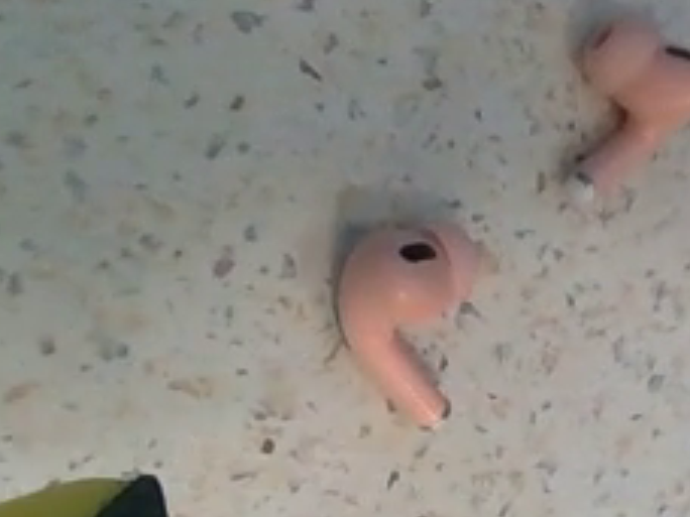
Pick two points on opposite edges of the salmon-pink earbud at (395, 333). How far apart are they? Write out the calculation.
Physical span ≈ 2.5 cm
Edges: (384, 391), (417, 228)
Span in the image = sqrt((417 - 384)^2 + (391 - 228)^2) = 166 px
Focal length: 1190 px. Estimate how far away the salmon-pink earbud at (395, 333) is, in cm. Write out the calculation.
Depth = focal length * physical span / span in the image = 1190 * 2.5 / 166 = 17.9 cm
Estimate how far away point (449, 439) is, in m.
0.187
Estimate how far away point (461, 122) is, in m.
0.188
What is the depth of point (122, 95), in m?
0.158
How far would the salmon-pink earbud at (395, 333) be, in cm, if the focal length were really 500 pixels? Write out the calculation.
Depth = focal length * physical span / span in the image = 500 * 2.5 / 166 = 7.5 cm
